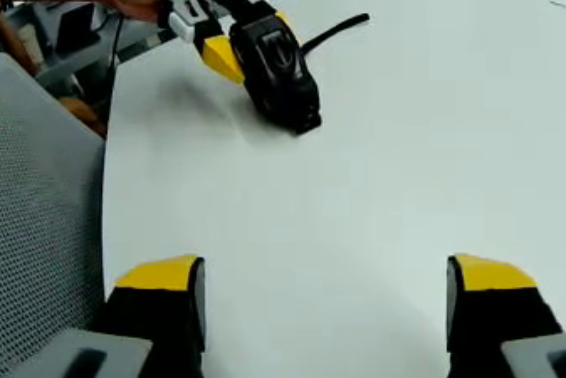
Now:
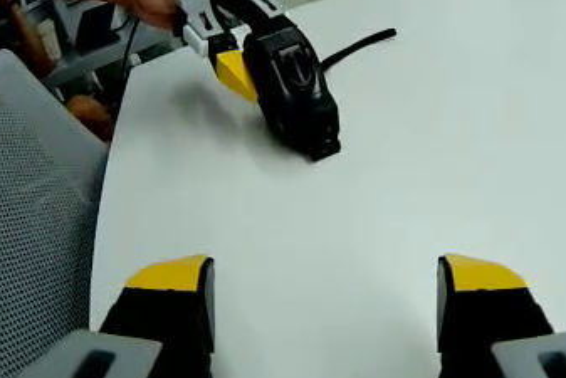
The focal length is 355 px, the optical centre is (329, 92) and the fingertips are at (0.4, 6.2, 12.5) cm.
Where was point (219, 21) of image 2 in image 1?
[203, 8]
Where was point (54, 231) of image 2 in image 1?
[60, 225]
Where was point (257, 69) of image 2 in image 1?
[243, 53]
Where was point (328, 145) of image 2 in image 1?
[311, 120]
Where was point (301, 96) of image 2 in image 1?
[284, 77]
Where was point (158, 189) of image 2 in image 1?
[157, 177]
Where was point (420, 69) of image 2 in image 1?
[398, 53]
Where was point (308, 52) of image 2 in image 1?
[288, 38]
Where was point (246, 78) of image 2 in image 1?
[232, 61]
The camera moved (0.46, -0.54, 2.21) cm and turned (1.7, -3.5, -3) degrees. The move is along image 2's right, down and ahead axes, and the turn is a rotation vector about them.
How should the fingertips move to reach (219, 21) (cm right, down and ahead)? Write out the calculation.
Match in image 1: (203, 8)
Lens distortion: too large to triangulate
Estimated depth ≈ 31.1 cm
Right of the camera ≈ -10.2 cm
Down from the camera ≈ -6.6 cm
From the fingertips = (right, down, depth) - fingertips = (-10.2, -6.6, 31.1) - (0.4, 6.2, 12.5) = (-10.6, -12.8, 18.6) cm
Between the fingers? no
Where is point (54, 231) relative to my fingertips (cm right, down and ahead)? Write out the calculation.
Match in image 1: (60, 225)
Lens distortion: too large to triangulate
Estimated depth ≈ 19.9 cm
Right of the camera ≈ -21.5 cm
Down from the camera ≈ 10.8 cm
From the fingertips = (right, down, depth) - fingertips = (-21.5, 10.8, 19.9) - (0.4, 6.2, 12.5) = (-21.9, 4.6, 7.4) cm
Between the fingers? no
